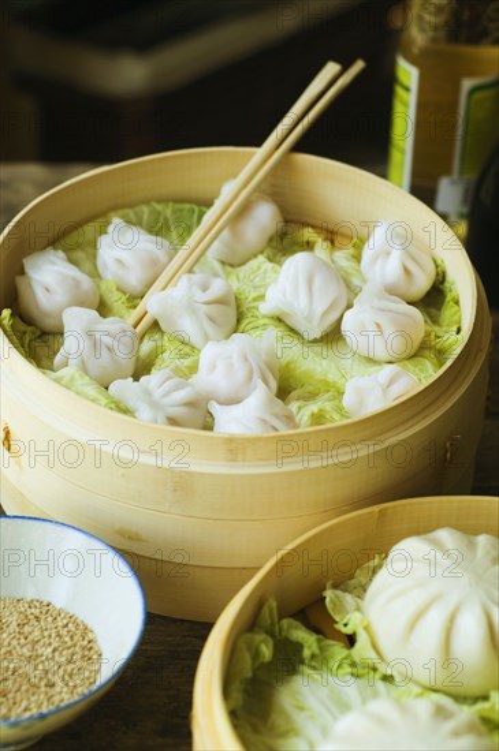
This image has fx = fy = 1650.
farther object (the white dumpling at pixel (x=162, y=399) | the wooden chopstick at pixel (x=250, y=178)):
The wooden chopstick
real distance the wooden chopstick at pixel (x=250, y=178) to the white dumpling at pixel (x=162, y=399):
173 mm
